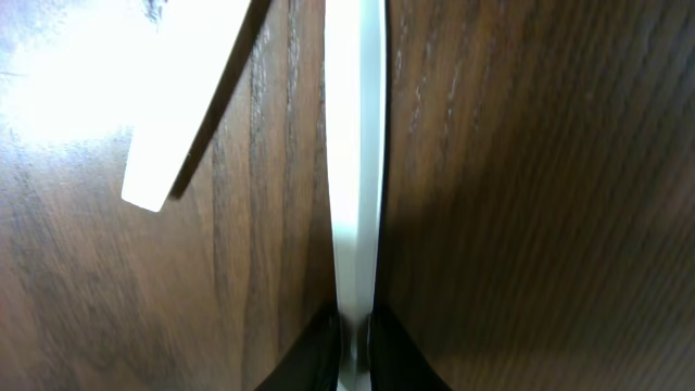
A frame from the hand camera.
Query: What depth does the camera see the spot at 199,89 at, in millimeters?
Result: 65 mm
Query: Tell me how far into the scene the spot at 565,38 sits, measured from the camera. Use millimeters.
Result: 67 mm
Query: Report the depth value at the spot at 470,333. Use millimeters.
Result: 102 mm
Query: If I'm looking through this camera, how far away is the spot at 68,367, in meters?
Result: 0.101 m
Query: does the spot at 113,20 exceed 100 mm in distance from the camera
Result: no
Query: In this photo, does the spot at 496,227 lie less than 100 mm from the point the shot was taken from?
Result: yes
